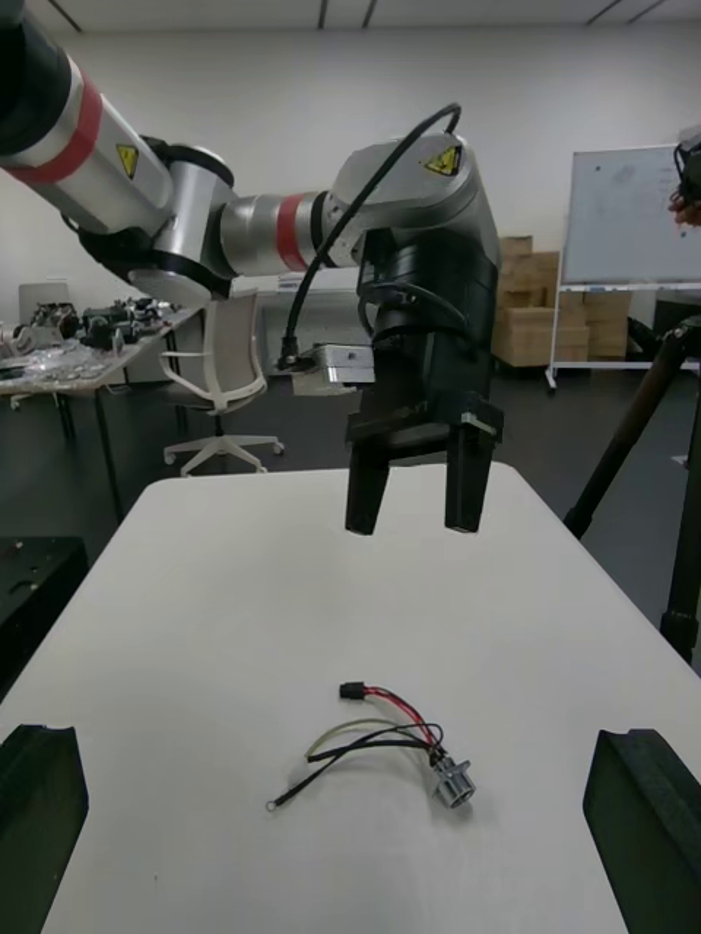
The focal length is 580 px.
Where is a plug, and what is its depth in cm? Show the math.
Position in the image: (451, 785)
Opposite edges: (437, 782), (472, 782)
Size in pixels = 472 − 437 = 35 px
Real size ≈ 2.8 cm
Depth = focal length × real size / size in pixels = 580 × 2.8 / 35 = 46.4 cm
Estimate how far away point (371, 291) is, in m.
0.39
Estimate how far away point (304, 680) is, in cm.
61.2
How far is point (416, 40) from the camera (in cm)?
433.1
